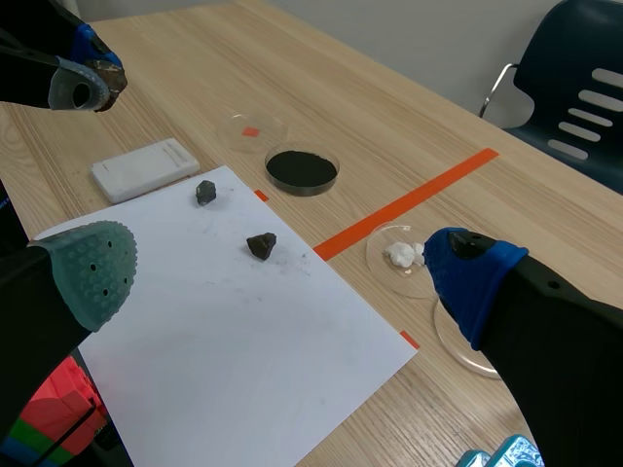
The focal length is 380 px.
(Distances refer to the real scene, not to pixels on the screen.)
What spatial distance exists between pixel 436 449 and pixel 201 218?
292 mm

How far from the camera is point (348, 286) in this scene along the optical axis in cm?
35.5

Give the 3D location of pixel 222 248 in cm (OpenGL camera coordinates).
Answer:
(-9.2, -1.7, -36.9)

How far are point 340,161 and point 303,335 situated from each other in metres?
0.242

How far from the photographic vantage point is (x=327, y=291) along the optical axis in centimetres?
34.9

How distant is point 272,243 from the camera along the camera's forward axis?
35.9cm

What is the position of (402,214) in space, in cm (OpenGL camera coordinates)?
(9.5, 1.9, -42.7)

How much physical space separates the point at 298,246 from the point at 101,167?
0.232 meters

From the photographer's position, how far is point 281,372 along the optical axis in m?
0.294

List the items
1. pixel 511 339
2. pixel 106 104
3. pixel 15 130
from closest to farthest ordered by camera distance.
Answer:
pixel 511 339 < pixel 106 104 < pixel 15 130

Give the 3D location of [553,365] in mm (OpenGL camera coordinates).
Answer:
(47, -26, -74)

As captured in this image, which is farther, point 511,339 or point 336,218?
point 336,218

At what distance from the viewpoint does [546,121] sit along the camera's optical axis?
1082 millimetres

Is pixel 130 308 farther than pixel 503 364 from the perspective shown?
Yes

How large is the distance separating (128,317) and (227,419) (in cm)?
11.9

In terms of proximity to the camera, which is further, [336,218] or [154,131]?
[154,131]

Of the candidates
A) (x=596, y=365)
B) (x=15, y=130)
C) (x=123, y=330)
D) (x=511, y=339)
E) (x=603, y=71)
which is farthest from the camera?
(x=603, y=71)

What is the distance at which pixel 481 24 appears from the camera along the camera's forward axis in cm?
101.5

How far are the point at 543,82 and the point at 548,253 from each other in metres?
0.816

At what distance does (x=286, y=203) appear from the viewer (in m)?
0.421

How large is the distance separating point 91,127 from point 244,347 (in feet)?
1.198

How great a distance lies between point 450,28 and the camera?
3.450 feet

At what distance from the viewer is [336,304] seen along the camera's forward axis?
341 millimetres
